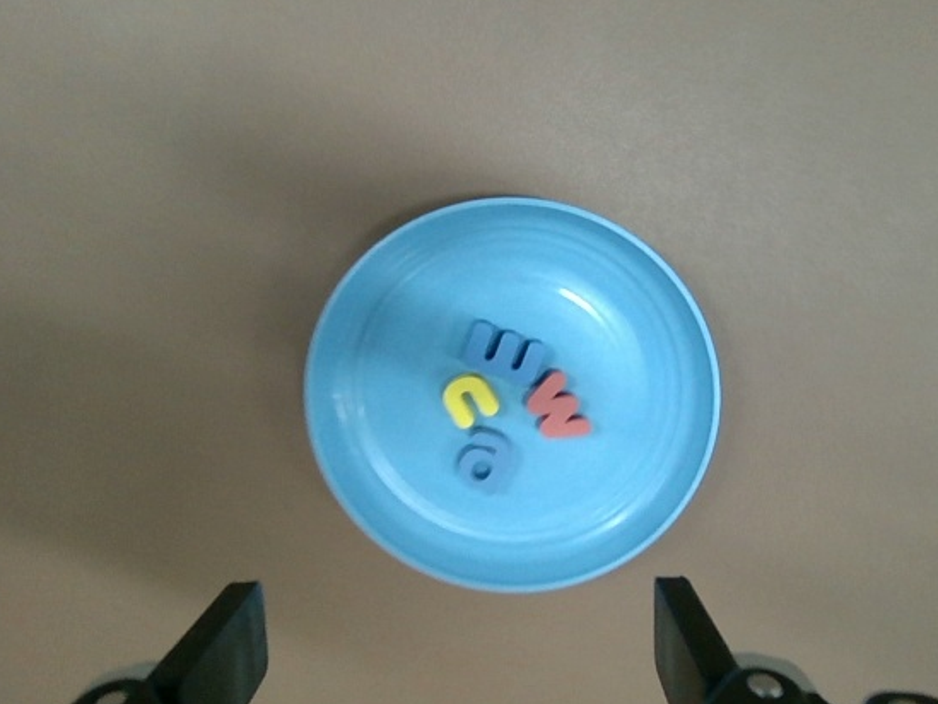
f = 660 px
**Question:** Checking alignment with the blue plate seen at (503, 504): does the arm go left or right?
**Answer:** Right

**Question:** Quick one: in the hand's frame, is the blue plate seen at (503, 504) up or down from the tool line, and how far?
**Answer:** Down by 1.7 inches

